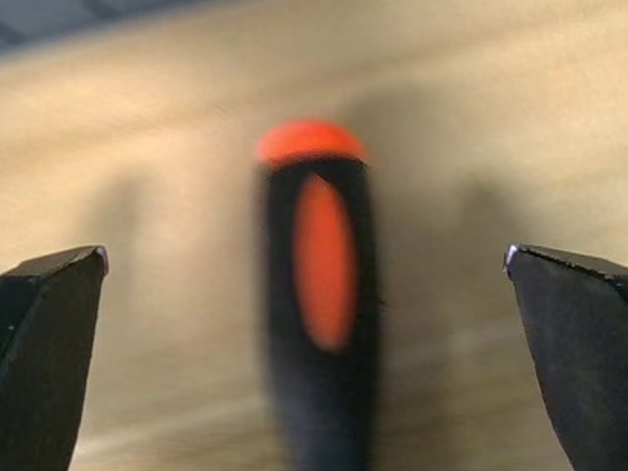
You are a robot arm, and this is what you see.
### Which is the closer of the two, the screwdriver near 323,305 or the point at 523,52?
It looks like the screwdriver near 323,305 is nearer.

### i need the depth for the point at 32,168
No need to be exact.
It's roughly 149 millimetres from the lens.

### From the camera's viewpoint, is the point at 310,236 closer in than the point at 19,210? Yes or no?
Yes.

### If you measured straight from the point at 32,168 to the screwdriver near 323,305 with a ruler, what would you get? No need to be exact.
approx 85 millimetres

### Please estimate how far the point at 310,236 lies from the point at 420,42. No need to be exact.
The distance is about 68 millimetres.

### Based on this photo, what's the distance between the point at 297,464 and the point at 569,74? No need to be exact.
Close to 114 millimetres.

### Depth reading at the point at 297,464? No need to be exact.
Estimated at 115 millimetres.

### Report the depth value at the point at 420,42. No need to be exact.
Around 158 millimetres.

